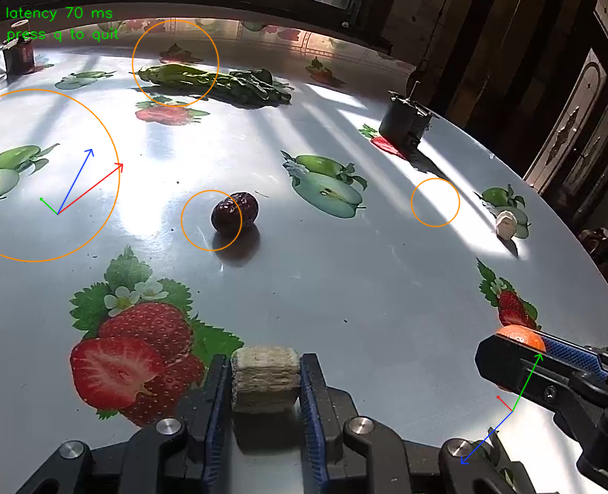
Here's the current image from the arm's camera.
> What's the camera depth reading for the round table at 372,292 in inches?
7.3 in
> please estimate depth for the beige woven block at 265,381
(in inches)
4.1 in
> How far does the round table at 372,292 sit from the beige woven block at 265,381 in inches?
3.9 in
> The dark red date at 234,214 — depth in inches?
6.7 in
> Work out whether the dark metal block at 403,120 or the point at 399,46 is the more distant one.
the point at 399,46
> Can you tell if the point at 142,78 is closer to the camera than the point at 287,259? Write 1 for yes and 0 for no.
0
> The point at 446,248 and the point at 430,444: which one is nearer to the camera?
the point at 430,444
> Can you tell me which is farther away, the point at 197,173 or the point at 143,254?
the point at 197,173
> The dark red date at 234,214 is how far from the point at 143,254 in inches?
2.1 in
